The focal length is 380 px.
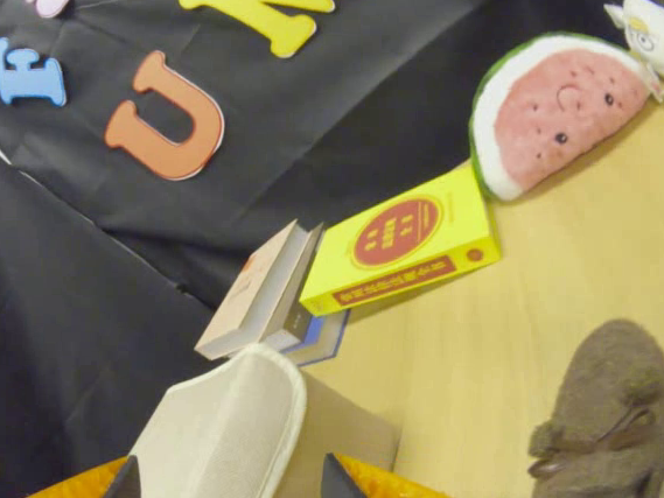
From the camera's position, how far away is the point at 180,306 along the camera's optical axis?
1043 mm

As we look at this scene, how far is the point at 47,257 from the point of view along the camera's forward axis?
90.2 cm

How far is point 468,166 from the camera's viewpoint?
0.516 m

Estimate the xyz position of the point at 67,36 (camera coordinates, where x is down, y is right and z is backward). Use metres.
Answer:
(-0.731, -0.659, -0.684)

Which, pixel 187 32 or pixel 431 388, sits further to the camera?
pixel 187 32

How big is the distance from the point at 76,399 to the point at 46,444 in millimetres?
184

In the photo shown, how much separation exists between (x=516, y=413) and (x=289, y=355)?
0.359m

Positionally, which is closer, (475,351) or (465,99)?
(475,351)

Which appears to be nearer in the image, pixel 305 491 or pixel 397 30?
pixel 305 491

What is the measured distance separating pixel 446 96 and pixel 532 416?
641mm

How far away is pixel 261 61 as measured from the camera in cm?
68.7

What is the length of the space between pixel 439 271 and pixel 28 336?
1.041m

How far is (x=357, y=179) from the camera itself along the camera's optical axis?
801 millimetres

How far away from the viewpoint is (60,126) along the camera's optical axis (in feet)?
2.868

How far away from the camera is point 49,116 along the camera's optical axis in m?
0.857

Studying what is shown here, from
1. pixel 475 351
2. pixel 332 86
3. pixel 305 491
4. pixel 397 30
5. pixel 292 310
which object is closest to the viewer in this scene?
pixel 305 491

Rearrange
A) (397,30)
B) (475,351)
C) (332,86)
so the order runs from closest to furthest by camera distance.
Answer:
(475,351), (397,30), (332,86)

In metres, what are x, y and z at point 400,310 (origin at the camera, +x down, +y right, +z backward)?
(0.085, 0.088, -0.460)

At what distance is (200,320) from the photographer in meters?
1.051

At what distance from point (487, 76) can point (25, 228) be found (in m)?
1.276

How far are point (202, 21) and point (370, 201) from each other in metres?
0.593

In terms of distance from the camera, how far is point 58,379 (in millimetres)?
759

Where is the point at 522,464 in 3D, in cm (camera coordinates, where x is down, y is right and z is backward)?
(15.4, 14.2, -18.8)
